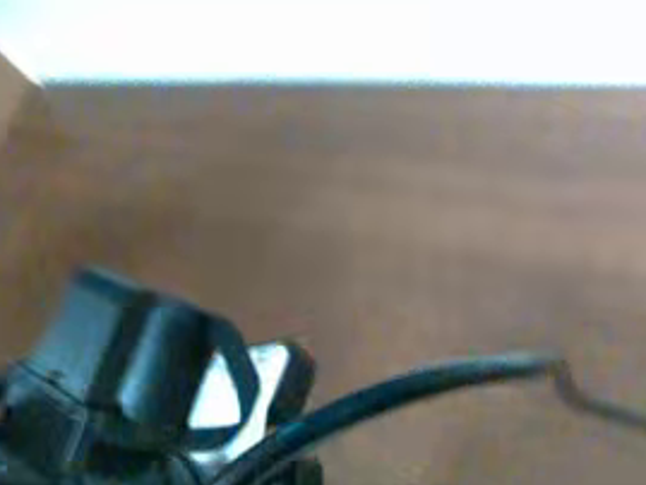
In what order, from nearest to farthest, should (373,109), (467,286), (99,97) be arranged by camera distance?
(467,286) < (373,109) < (99,97)

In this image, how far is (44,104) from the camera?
940mm

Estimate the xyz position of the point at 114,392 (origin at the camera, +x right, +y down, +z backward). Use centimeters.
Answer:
(-8.1, 5.8, -29.3)

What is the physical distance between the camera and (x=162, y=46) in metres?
0.79

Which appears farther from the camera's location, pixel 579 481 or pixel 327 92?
pixel 327 92

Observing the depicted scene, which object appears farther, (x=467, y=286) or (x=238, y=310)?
(x=238, y=310)

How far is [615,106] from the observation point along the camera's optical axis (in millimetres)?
599

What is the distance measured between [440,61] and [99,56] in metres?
0.40

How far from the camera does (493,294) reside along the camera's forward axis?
55.5cm

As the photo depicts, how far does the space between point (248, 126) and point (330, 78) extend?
8.8 cm

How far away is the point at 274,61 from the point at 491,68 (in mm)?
205

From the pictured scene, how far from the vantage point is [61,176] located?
840 mm

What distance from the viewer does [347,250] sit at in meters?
0.62

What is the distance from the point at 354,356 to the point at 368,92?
25.7 centimetres

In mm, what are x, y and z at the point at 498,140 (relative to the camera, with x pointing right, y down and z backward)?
(130, -77, -626)

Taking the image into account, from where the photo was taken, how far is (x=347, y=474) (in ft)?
1.71

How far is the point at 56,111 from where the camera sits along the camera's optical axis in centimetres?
91.6
